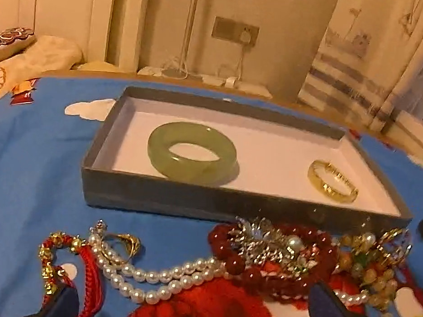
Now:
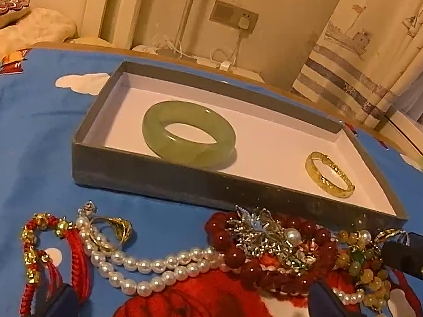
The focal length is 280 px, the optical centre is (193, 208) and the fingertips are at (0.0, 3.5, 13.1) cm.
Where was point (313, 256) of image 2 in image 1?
[314, 261]
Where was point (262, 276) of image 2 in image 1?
[263, 282]
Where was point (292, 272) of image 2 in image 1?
[293, 277]
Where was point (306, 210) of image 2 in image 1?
[308, 217]
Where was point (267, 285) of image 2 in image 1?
[268, 289]
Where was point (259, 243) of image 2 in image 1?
[261, 251]
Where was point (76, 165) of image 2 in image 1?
[87, 188]
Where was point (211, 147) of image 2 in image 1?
[213, 164]
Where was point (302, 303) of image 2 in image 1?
[305, 306]
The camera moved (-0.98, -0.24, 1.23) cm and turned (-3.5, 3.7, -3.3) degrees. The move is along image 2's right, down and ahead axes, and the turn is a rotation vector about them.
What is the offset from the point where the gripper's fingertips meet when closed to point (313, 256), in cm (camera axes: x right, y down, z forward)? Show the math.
In image 1: (314, 261)
Lens distortion: large, but it mostly cancels out here
Without the rotation = (314, 261) rotated by (3.5, -3.7, 3.3) degrees = (289, 248)
Parallax in x = 289 - 313 = -24 px
Pixels from centre = 289 - 193 = 96 px
Depth = (focal length · move right - pixels from centre · move ahead) / parallax = (280 · (-0.98) - 96 · 1.23) / (-24) = (-274.4 - 118.08) / (-24) = -392.48 / (-24) = 16.4 cm
Right of the camera ≈ 7.5 cm
Down from the camera ≈ 3.1 cm
From the fingertips = (right, down, depth) - fingertips = (7.5, 3.1, 16.4) - (0.0, 3.5, 13.1) = (7.5, -0.4, 3.3) cm
Is that point where the fingertips would close? no
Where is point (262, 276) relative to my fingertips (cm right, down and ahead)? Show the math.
In image 1: (263, 282)
Lens distortion: small
Without the rotation = (263, 282) rotated by (3.5, -3.7, 3.3) degrees = (239, 266)
Parallax in x = 239 - 262 = -23 px
Pixels from centre = 239 - 193 = 46 px
Depth = (focal length · move right - pixels from centre · move ahead) / parallax = (280 · (-0.98) - 46 · 1.23) / (-23) = (-274.4 - 56.58) / (-23) = -330.98 / (-23) = 14.4 cm
Right of the camera ≈ 3.7 cm
Down from the camera ≈ 3.7 cm
From the fingertips = (right, down, depth) - fingertips = (3.7, 3.7, 14.4) - (0.0, 3.5, 13.1) = (3.7, 0.2, 1.3) cm
Is that point where the fingertips would close? maybe
